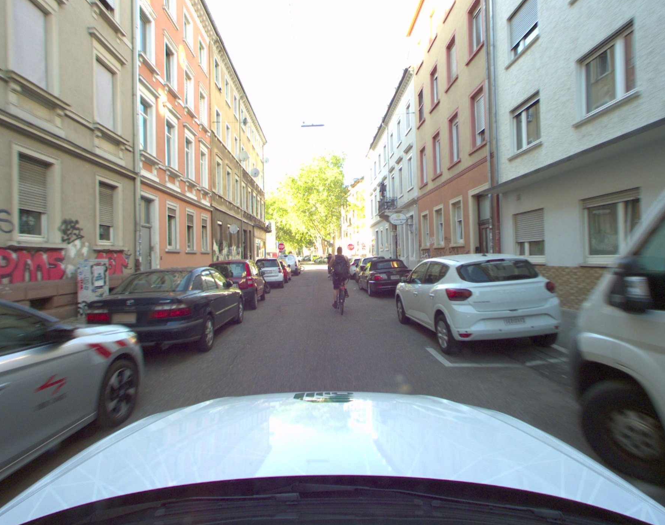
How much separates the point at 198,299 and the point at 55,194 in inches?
216

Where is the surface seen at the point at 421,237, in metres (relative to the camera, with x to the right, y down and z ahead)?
(4.91, -1.40, 20.56)

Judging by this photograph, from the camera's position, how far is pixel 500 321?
17.4 feet

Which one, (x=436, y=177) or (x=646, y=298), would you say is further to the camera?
(x=436, y=177)

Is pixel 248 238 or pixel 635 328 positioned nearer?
pixel 635 328

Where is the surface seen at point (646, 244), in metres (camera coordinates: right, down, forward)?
(1.97, -0.11, 2.38)

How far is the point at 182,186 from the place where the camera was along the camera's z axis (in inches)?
642

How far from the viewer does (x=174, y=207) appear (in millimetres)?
15389

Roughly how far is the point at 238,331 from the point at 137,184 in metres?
7.51

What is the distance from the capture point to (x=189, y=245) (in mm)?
17855

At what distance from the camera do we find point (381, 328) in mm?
7718

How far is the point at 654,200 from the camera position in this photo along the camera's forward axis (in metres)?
2.29

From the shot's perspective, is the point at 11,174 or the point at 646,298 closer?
the point at 646,298

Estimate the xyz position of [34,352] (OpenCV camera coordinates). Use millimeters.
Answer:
(-2202, 655, 2616)

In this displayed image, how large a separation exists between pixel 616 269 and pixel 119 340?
4.09m

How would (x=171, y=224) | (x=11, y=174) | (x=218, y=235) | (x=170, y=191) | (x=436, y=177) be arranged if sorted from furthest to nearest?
(x=218, y=235) → (x=436, y=177) → (x=171, y=224) → (x=170, y=191) → (x=11, y=174)

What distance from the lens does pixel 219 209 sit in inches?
875

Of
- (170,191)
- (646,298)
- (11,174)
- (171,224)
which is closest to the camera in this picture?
(646,298)

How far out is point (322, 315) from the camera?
917 cm

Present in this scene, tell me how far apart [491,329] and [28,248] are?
901cm

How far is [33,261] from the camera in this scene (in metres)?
7.56

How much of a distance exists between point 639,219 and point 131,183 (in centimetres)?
1288

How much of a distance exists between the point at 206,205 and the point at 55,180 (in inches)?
435
